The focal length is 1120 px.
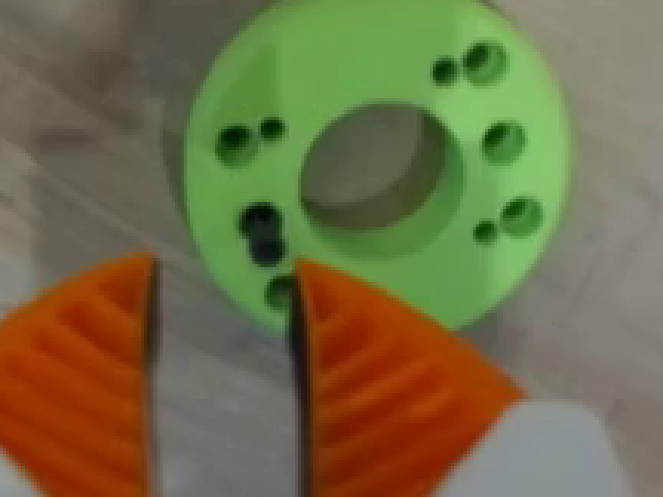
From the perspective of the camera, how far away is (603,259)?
0.30 metres

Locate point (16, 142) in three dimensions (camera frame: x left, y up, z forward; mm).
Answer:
(74, 25, 259)

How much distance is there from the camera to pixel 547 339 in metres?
0.31

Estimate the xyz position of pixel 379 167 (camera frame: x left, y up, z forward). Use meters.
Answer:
(-0.011, 0.020, 0.278)

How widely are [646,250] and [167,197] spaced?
0.13 metres

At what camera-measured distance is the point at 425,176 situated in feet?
0.91

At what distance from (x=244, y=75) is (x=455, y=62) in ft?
0.15

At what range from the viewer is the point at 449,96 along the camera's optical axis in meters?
0.25

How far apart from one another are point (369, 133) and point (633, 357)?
104mm

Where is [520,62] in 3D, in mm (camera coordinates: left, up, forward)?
(-41, 41, 252)

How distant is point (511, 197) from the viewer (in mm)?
266

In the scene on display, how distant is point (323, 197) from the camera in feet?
0.91

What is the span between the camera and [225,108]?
0.25 meters

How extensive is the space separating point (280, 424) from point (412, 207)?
73 millimetres

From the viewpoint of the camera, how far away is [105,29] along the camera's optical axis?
25.1 cm

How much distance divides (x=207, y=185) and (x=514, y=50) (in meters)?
0.07

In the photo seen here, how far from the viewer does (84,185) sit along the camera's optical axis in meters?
0.27
